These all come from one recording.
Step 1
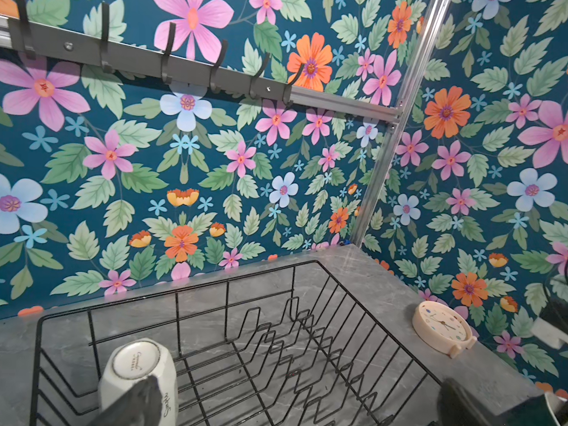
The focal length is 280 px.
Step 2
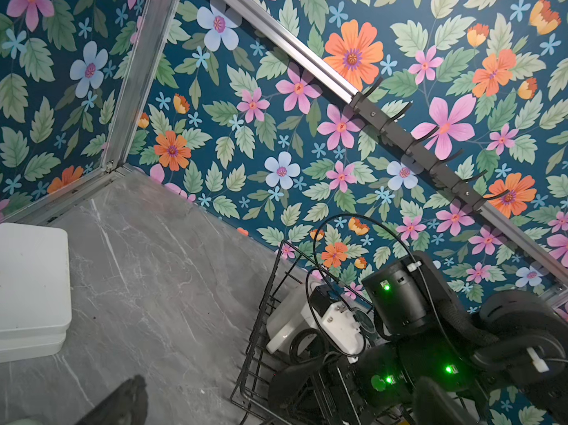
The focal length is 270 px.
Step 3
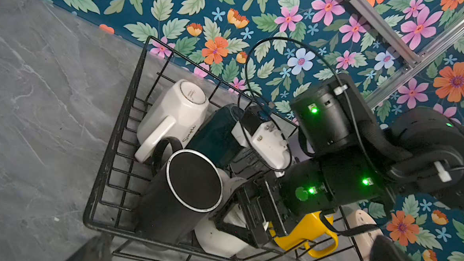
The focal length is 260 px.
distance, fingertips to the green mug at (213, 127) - 348 millimetres
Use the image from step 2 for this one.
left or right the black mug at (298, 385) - right
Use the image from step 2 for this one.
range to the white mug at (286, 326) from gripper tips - 345 millimetres
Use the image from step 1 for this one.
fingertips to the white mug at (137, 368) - 283 millimetres
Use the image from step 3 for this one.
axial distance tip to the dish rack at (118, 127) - 197 millimetres
